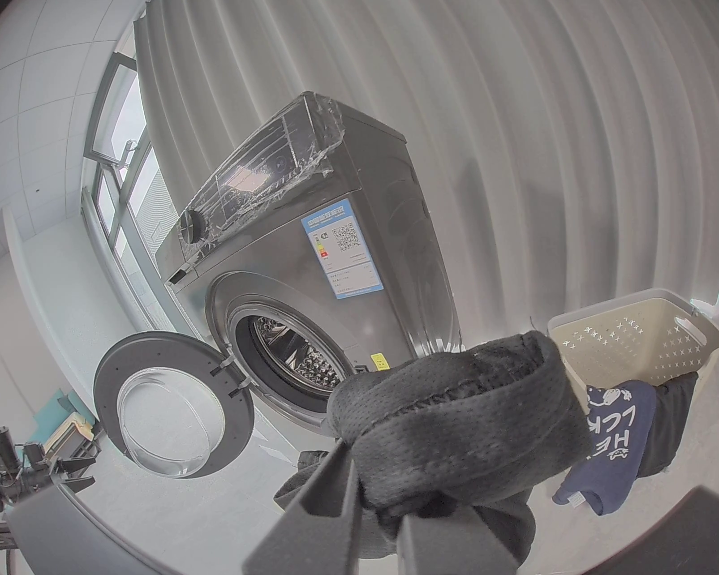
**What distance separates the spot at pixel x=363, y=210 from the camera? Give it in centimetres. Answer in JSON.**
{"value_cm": 24.9}

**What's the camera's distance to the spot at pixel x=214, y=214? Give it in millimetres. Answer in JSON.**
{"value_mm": 324}

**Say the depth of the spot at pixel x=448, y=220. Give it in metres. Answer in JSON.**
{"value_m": 0.749}

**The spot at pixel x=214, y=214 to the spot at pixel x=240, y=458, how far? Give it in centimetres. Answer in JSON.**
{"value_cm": 106.0}

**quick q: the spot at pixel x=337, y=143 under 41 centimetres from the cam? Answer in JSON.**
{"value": true}

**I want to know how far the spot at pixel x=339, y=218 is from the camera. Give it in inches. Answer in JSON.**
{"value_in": 9.9}

